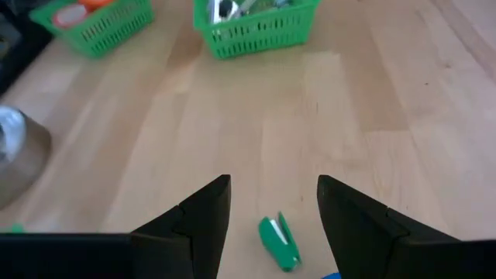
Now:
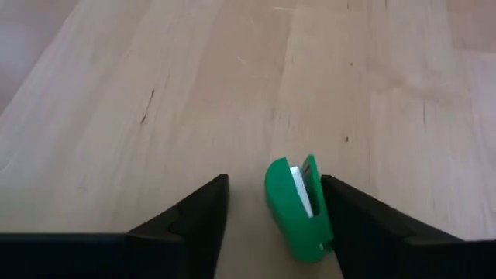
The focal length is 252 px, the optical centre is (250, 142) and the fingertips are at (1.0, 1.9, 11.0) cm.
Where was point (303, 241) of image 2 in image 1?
[284, 257]
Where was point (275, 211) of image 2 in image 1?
[267, 246]
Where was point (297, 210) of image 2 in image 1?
[278, 242]
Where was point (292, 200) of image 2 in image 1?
[274, 237]
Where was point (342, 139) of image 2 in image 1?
[298, 199]
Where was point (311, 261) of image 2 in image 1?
[289, 267]
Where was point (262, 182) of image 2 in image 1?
[257, 233]
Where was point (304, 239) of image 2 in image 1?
[284, 256]
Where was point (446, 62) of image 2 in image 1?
[355, 139]
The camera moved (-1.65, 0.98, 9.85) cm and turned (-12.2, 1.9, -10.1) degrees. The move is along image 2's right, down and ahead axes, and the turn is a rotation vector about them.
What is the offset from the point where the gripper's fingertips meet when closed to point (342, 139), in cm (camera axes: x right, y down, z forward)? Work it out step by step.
Same point in image 1: (298, 199)
Lens distortion: small
Corrected for the turn = (298, 199) rotated by (12.2, -1.9, 10.1) degrees = (282, 151)
Parallax in x = 282 - 342 = -60 px
Pixels from centre = 282 - 250 = 32 px
Depth = (focal length * move right - pixels from centre * move ahead) / parallax = (252 * (-1.65) - 32 * 9.85) / (-60) = (-415.8 - 315.2) / (-60) = -731 / (-60) = 12.2 cm
Right of the camera = (x - centre x) * depth / focal length = (342 - 250) * 12.2 / 252 = 4.5 cm
Down from the camera = (y - centre y) * depth / focal length = (139 - 142) * 12.2 / 252 = -0.1 cm
Offset = (right, down, depth) - fingertips = (4.5, -0.1, 12.2) - (1.0, 1.9, 11.0) = (3.5, -2.0, 1.2) cm
Would the fingertips close on that exact spot? no
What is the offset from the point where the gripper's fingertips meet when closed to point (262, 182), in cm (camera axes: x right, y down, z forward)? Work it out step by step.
Same point in image 1: (257, 233)
Lens distortion: small
Corrected for the turn = (257, 233) rotated by (12.2, -1.9, 10.1) degrees = (238, 175)
Parallax in x = 238 - 262 = -24 px
Pixels from centre = 238 - 250 = -12 px
Depth = (focal length * move right - pixels from centre * move ahead) / parallax = (252 * (-1.65) - (-12) * 9.85) / (-24) = (-415.8 - (-118.2)) / (-24) = -297.6 / (-24) = 12.4 cm
Right of the camera = (x - centre x) * depth / focal length = (262 - 250) * 12.4 / 252 = 0.6 cm
Down from the camera = (y - centre y) * depth / focal length = (182 - 142) * 12.4 / 252 = 2.0 cm
Offset = (right, down, depth) - fingertips = (0.6, 2.0, 12.4) - (1.0, 1.9, 11.0) = (-0.4, 0.1, 1.4) cm
Would the fingertips close on that exact spot? maybe
